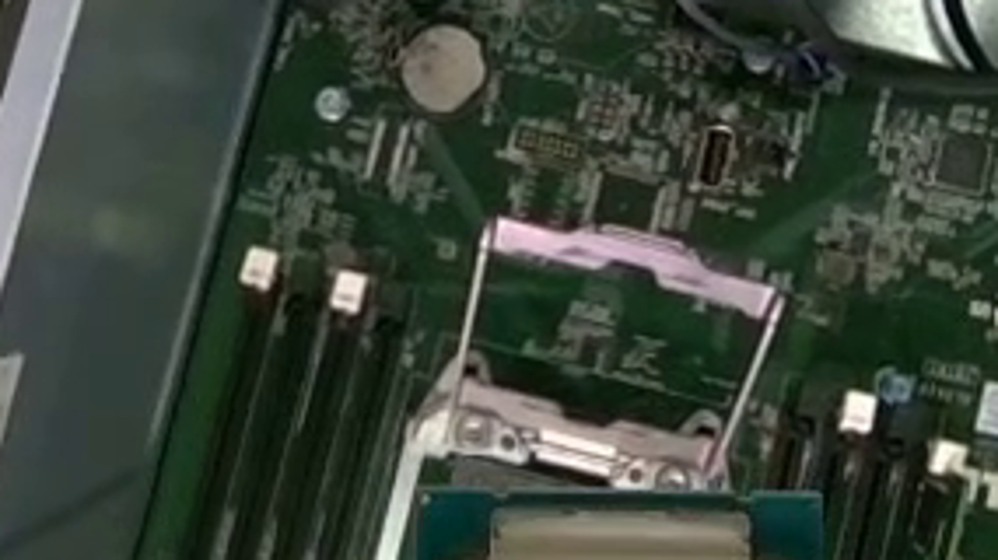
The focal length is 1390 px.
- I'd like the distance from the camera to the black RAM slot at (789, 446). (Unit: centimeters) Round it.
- 31 cm
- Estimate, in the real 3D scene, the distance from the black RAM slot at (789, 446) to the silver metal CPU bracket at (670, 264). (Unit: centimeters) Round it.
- 5 cm
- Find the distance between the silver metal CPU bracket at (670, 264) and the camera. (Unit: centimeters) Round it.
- 32 cm
